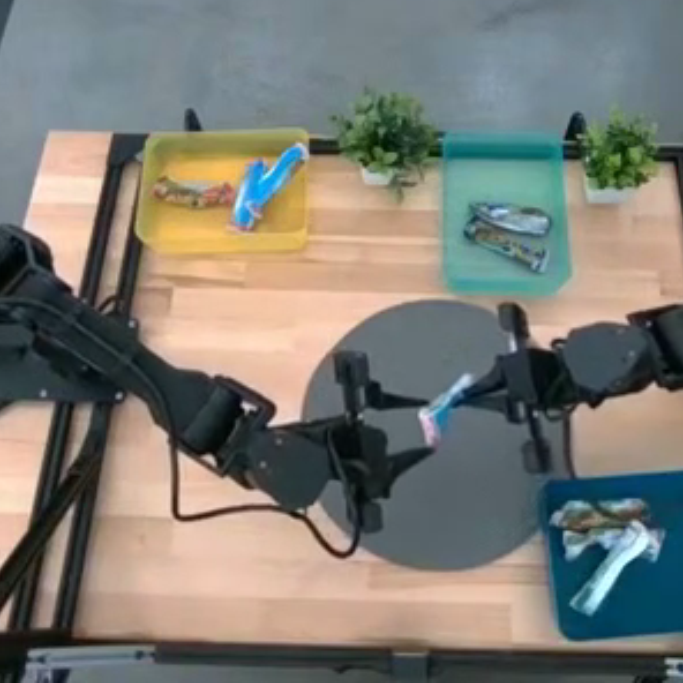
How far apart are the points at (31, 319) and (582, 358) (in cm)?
49.3
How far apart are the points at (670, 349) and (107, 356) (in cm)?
53.3
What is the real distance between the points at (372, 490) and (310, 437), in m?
0.09
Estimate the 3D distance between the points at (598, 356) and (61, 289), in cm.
48.8
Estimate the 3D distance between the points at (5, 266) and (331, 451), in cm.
35.0
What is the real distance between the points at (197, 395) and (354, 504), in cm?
19.6
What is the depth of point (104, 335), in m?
0.66
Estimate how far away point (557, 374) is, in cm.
75.0
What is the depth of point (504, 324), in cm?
79.5
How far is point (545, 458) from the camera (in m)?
0.74
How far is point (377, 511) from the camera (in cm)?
73.5
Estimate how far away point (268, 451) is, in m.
0.62
